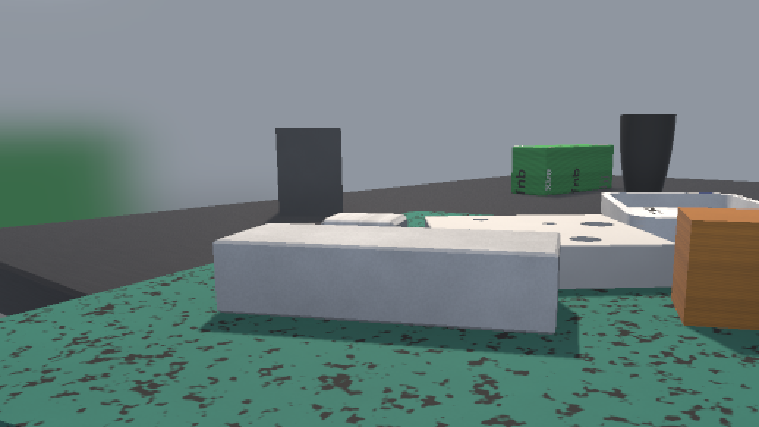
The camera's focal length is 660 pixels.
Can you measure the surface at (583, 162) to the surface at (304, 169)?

31 cm.

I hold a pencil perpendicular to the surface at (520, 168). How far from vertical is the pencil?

90°.

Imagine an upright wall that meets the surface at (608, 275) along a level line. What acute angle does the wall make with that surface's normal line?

90°.

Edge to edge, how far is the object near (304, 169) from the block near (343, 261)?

22 cm.

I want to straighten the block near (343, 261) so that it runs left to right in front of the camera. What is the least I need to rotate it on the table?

16°.

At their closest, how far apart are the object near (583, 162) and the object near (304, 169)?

19 cm.

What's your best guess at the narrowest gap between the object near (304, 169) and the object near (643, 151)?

26 cm.

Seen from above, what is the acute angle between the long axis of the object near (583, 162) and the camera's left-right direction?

40°.

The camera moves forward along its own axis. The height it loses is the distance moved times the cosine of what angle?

83°.

